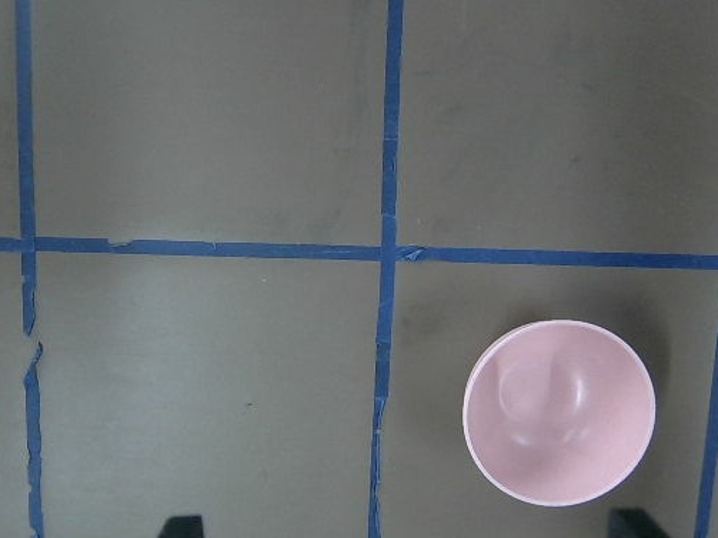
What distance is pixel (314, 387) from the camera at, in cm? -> 46.1 cm
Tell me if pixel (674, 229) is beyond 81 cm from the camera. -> no
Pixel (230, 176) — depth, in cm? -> 44.4 cm
